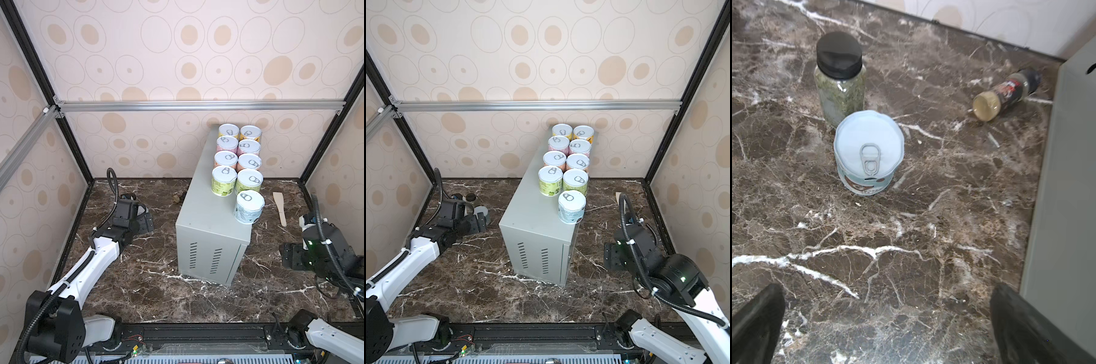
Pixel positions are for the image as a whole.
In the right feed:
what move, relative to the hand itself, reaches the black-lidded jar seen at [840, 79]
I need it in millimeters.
It needs 41 mm to the left, 78 mm up and 156 mm forward.
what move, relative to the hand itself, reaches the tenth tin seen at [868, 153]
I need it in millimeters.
It needs 15 mm to the left, 12 mm up and 143 mm forward.
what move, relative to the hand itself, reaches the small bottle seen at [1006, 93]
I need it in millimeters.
It needs 179 mm to the right, 55 mm up and 257 mm forward.
